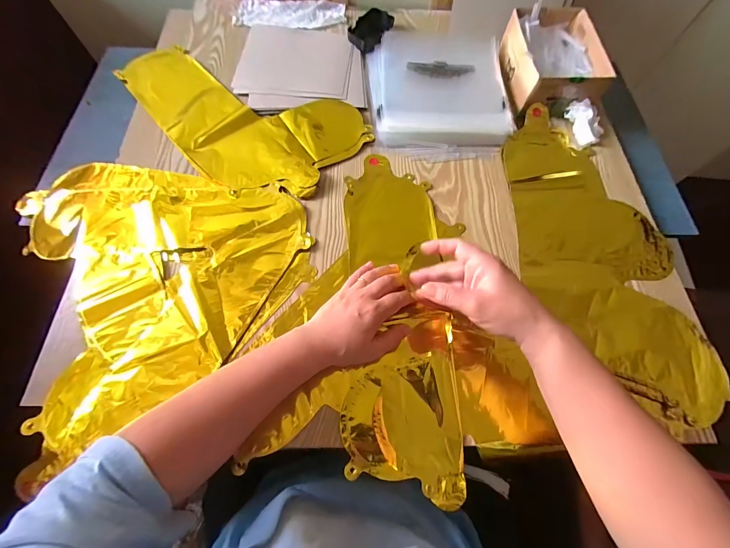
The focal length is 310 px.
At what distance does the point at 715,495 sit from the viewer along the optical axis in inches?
8.65

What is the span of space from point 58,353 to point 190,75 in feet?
1.596

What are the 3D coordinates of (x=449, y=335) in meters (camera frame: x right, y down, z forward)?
(0.102, 0.074, 0.380)

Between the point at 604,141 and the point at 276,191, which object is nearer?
the point at 276,191

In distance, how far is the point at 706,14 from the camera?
1.090 meters

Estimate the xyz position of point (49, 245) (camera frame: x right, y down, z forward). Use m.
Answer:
(-0.448, -0.040, 0.448)

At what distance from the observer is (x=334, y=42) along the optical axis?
599mm

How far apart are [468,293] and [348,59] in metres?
0.528

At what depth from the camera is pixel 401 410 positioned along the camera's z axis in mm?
348

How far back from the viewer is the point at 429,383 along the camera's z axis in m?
0.361

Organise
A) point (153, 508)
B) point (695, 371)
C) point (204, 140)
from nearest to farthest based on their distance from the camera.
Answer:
point (153, 508) < point (695, 371) < point (204, 140)

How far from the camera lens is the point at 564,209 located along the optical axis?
46.8 centimetres

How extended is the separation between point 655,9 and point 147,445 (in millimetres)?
1236

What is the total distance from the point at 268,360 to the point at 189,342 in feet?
0.426

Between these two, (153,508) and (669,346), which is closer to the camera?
(153,508)

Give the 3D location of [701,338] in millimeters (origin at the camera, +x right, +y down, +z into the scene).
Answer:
(417, 80, 390)

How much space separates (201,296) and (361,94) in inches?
16.86

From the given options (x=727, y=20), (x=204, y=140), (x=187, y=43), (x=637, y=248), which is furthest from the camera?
(x=727, y=20)

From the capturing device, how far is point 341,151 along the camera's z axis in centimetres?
49.8

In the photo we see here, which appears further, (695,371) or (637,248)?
(637,248)

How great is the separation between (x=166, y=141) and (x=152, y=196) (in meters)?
0.117

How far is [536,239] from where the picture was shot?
445 mm

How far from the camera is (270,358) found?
0.309 metres
